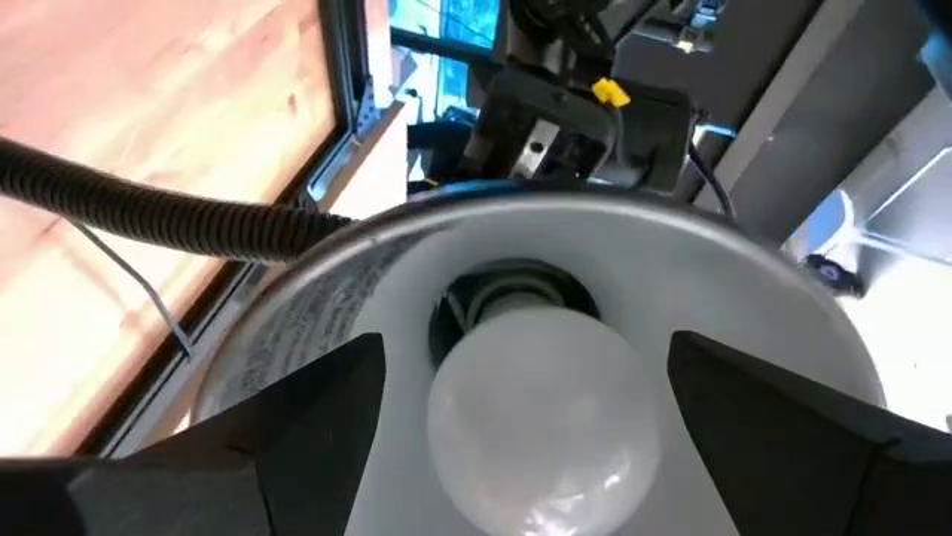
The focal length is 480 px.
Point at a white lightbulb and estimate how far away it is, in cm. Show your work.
Position in the image: (543, 436)
Edges: (427, 421), (656, 421)
Apparent span = 656 − 427 = 229 px
Real span ≈ 5.6 cm
Depth = focal length × real span / apparent span = 480 × 5.6 / 229 = 11.7 cm
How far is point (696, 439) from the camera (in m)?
0.094
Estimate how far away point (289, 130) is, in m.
0.541
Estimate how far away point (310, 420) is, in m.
0.071
